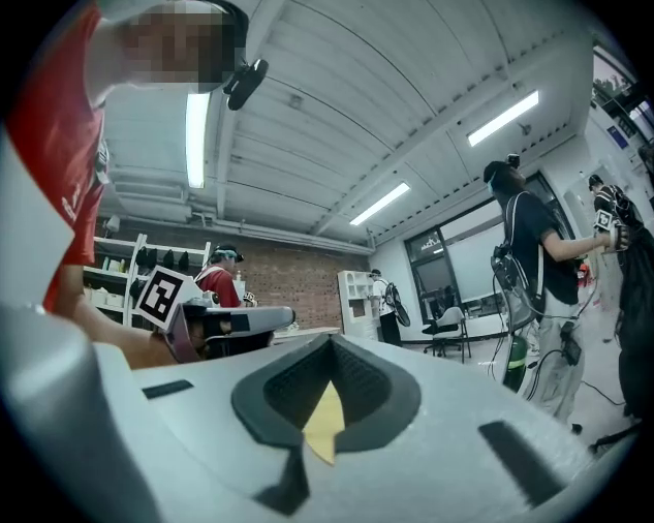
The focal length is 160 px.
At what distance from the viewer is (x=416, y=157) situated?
183.9 centimetres

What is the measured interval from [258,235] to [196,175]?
1539 millimetres

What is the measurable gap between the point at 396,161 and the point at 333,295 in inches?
114.29

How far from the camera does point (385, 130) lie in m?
1.480

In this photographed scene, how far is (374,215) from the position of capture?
3.315m

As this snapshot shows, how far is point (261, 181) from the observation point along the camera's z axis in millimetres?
2127

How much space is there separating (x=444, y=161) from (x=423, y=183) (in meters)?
0.560

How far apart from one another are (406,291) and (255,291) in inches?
134.35

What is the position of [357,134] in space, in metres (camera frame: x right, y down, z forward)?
(0.374, -1.540, 1.547)

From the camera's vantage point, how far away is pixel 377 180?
2.045 metres

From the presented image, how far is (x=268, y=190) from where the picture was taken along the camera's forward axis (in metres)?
2.329

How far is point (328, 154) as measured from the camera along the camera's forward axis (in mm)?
1814

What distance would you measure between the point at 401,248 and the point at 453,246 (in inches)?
50.08

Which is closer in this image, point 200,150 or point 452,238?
point 200,150

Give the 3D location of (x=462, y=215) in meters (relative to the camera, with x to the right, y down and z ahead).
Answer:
(3.051, -1.023, 2.744)

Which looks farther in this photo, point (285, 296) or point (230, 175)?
point (285, 296)

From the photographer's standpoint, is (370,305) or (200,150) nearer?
(200,150)

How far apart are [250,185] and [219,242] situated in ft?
4.184

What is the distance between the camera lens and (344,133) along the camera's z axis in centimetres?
153.2

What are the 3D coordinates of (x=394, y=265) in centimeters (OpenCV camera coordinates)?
(180.0, 10.2, 395.6)

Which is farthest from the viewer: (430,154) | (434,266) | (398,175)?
(434,266)

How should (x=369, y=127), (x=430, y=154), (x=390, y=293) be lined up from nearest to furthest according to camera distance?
1. (x=369, y=127)
2. (x=430, y=154)
3. (x=390, y=293)

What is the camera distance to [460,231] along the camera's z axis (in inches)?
110.26
